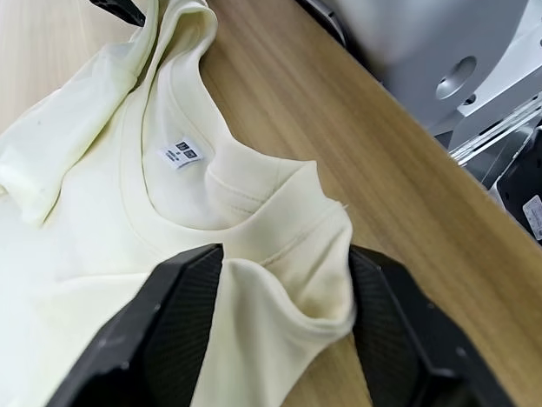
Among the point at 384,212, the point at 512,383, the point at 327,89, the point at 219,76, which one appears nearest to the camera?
the point at 512,383

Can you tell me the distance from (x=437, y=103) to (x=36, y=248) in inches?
9.68

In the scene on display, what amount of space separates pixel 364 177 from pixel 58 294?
15.4cm

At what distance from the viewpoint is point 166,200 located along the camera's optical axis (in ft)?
0.43

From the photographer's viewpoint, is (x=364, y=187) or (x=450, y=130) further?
(x=450, y=130)

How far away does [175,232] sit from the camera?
121 millimetres

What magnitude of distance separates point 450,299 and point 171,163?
13.1cm

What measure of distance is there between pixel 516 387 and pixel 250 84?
15.4cm

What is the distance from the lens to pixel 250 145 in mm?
131

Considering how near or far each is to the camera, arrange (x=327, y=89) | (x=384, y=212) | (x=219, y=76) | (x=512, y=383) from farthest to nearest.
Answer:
(x=219, y=76) → (x=327, y=89) → (x=384, y=212) → (x=512, y=383)

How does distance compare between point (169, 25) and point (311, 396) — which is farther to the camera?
point (169, 25)

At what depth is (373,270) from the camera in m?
0.07

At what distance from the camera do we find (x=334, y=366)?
76 millimetres

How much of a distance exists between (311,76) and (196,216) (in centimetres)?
8.3

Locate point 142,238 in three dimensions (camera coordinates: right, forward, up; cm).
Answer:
(-6.2, 12.7, -1.7)

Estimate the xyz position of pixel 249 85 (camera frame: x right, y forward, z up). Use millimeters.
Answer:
(-11, 142, 61)

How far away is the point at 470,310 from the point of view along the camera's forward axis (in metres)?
0.07

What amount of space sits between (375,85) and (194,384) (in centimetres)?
12.4

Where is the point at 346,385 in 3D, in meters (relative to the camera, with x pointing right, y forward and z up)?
(0.023, 0.076, -0.055)

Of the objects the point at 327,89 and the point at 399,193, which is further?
the point at 327,89

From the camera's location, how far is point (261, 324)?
0.280 ft

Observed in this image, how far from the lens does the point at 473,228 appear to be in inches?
3.16

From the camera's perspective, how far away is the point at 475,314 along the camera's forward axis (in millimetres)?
72
